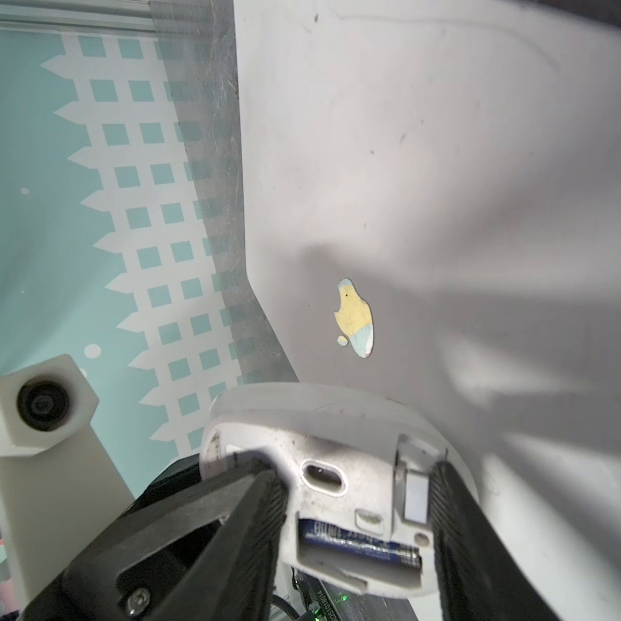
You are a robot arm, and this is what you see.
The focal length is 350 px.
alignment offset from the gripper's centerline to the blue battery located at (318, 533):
left: 0.011 meters; down: 0.032 meters
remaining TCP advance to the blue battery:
0.010 meters
